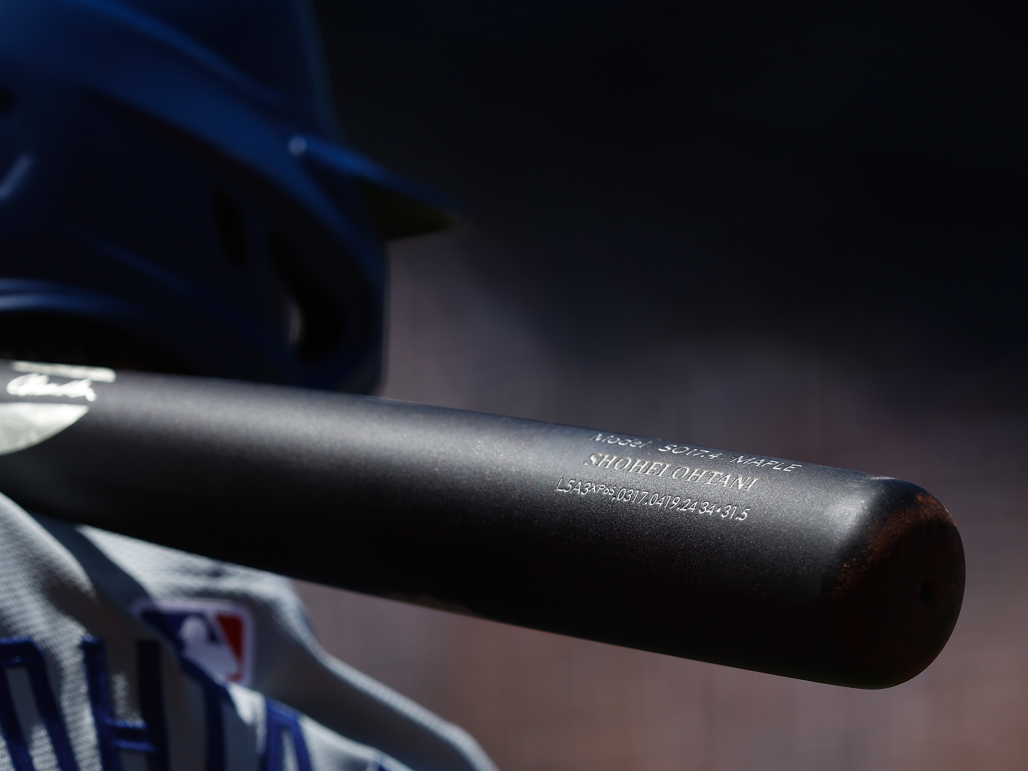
Query: Give an estimate of the distance between the baseball bat at column 425, row 499 and the mlb logo patch on jersey at column 205, row 633.
Result: 9.3 inches
Query: please estimate depth for the mlb logo patch on jersey at column 205, row 633
Result: 33.6 inches
Query: Work out how far the baseball bat is from the camera's viewpoint.
Result: 25.4 inches
Query: Is the surface at column 920, row 623 at less than 10 inches from the camera?
Result: no
Query: the depth at the surface at column 56, row 347?
Result: 36.6 inches
Query: How far does the camera sit from the surface at column 551, row 582?
Result: 24.6 inches
Query: From where this photo was taken, how far away is the surface at column 195, row 420?
Result: 27.4 inches
